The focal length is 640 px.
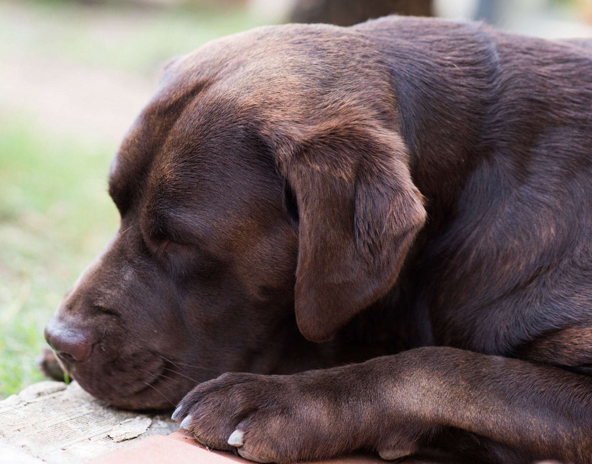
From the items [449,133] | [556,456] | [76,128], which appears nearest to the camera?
[556,456]

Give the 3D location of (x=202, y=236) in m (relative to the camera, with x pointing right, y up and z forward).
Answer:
(-0.36, -0.02, 2.45)

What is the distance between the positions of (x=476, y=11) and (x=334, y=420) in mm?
6609

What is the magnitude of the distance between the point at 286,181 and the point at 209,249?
40 centimetres

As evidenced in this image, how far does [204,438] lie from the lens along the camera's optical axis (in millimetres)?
2189

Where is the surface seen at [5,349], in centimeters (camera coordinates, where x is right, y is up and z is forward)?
(-153, -62, 337)

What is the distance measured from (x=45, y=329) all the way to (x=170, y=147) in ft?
3.07

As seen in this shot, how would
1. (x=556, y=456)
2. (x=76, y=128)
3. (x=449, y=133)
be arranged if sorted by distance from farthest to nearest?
(x=76, y=128) > (x=449, y=133) > (x=556, y=456)

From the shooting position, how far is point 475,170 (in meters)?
2.67

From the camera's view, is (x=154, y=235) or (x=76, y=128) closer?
(x=154, y=235)

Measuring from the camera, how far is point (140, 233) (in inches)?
105

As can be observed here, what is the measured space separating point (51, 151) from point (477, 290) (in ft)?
18.8

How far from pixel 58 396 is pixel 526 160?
2206 mm

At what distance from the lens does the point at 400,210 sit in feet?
7.31

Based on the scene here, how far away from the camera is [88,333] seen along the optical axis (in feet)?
8.61

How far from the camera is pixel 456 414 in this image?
2250 mm

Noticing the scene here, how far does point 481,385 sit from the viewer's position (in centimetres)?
230

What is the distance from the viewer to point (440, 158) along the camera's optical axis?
266 cm

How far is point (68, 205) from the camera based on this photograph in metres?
5.85

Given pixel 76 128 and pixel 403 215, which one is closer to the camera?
pixel 403 215

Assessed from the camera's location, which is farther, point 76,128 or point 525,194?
point 76,128

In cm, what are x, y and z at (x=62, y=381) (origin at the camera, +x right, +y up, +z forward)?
(-111, -71, 303)

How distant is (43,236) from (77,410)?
2.88 meters
